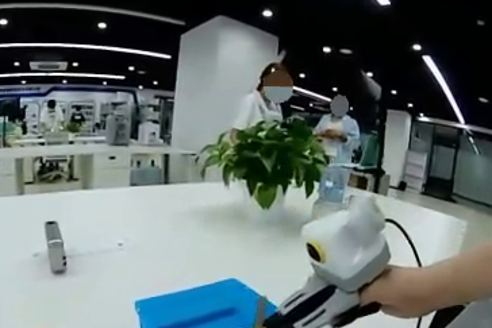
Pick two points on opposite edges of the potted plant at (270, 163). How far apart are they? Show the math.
Actual span: about 31.5 cm
Opposite edges: (223, 177), (321, 148)
Apparent span = sqrt((321 - 223)^2 + (177 - 148)^2) = 102 px
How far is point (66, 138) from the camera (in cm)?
386.8
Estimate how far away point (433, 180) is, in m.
4.626
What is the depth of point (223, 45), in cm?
289.4
